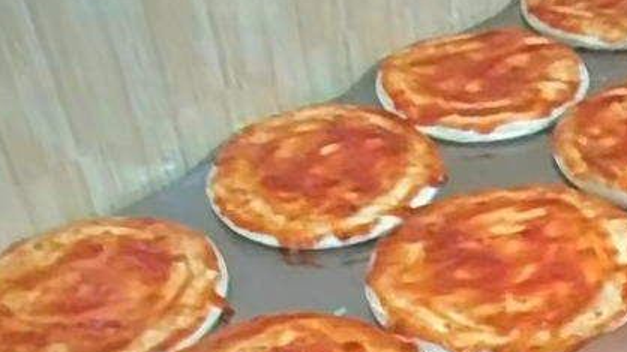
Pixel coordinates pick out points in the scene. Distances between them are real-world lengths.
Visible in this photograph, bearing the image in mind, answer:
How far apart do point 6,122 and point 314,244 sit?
10.49 inches

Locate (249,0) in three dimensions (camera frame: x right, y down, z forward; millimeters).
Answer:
(-61, -168, 890)

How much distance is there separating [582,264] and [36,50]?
1.508 ft

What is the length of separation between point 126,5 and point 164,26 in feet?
0.143

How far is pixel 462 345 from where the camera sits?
1.961 feet

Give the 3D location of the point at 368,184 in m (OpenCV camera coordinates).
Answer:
(0.047, 0.008, 0.780)

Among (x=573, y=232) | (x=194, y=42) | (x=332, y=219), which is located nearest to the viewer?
(x=573, y=232)

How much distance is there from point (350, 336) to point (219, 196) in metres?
0.236

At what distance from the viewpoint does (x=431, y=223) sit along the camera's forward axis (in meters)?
0.714

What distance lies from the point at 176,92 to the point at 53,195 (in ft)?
0.513

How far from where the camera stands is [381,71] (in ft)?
3.089

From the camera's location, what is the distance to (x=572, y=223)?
67.5cm

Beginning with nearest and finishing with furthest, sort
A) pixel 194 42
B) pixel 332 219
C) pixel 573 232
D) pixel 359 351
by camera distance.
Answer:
pixel 359 351
pixel 573 232
pixel 332 219
pixel 194 42

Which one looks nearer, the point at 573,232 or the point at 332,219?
the point at 573,232

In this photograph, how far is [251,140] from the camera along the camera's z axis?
2.861 feet

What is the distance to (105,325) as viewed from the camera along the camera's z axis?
26.49 inches

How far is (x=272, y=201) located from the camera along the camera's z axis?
777 mm

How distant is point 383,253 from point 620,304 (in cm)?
18.8

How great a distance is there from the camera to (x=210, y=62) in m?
0.882

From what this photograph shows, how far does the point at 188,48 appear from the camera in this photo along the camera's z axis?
0.872m

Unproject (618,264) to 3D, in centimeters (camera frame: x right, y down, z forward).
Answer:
(21.5, 6.2, 63.3)

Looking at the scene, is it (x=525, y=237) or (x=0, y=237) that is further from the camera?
(x=0, y=237)

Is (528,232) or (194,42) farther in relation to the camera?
(194,42)
